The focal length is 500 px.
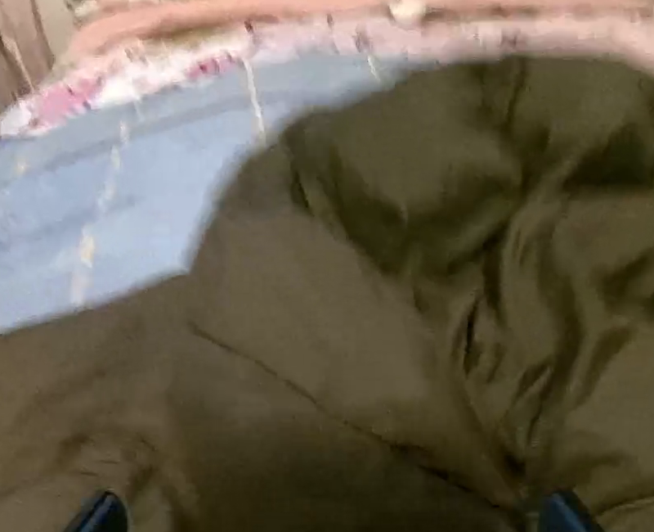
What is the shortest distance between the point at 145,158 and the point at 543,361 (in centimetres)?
45.7

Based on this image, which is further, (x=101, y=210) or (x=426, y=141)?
(x=101, y=210)

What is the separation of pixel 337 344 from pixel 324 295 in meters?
0.017

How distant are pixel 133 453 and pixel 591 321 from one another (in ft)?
0.538

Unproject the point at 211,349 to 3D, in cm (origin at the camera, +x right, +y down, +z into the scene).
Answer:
(-3.7, 2.6, 15.4)

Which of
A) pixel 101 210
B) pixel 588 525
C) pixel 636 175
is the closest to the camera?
pixel 588 525

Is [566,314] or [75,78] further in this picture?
[75,78]

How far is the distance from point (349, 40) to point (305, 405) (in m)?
0.764

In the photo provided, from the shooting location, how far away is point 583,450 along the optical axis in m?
0.122

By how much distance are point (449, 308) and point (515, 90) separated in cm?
9.5

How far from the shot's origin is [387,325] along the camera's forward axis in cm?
14.6

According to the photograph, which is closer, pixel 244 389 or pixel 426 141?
pixel 244 389

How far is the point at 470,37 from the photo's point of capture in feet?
2.557

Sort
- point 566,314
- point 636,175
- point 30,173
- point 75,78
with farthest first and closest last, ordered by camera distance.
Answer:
point 75,78, point 30,173, point 636,175, point 566,314

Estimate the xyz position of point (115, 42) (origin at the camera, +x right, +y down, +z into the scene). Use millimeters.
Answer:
(-419, -468, 885)

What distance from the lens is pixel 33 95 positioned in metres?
0.816

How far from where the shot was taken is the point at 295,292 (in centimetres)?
15.5

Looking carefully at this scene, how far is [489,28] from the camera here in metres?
0.822

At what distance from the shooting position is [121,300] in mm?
240

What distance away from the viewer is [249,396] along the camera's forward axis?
0.142 meters

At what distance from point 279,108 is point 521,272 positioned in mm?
435

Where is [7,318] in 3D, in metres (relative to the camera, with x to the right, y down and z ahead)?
(-0.246, 0.031, 0.331)

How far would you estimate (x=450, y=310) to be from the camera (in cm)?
15.5
